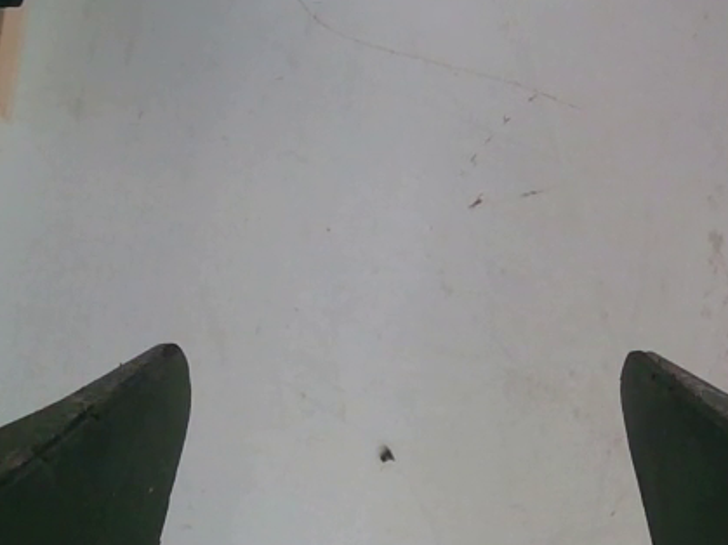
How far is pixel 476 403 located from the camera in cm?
35.0

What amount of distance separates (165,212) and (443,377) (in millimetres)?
142

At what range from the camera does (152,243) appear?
11.89 inches

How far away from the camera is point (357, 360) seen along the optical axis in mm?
330

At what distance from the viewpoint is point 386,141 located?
13.30 inches

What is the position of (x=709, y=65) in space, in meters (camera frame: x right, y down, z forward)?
(0.194, -0.116, 0.406)

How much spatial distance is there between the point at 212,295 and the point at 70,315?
54 millimetres

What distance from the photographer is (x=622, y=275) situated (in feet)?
1.25

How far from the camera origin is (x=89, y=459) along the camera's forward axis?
106 millimetres

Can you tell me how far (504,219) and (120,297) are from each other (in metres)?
0.18

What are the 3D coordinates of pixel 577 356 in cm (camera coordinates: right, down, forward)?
(10.8, 4.3, 37.0)

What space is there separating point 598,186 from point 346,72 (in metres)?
0.14

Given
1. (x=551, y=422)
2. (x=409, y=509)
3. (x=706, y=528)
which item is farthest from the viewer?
(x=551, y=422)

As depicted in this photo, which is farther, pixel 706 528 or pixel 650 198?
pixel 650 198

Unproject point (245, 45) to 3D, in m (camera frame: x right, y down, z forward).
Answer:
(-0.049, -0.095, 0.317)

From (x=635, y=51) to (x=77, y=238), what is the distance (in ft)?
0.95

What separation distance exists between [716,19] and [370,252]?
24.8cm

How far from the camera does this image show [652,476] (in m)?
0.13

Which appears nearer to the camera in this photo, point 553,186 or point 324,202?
point 324,202

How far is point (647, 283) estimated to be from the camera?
38.7 cm

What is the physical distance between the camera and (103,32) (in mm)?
298

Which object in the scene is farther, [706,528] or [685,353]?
[685,353]

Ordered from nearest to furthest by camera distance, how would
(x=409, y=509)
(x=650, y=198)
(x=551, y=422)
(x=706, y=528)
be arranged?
(x=706, y=528) < (x=409, y=509) < (x=551, y=422) < (x=650, y=198)
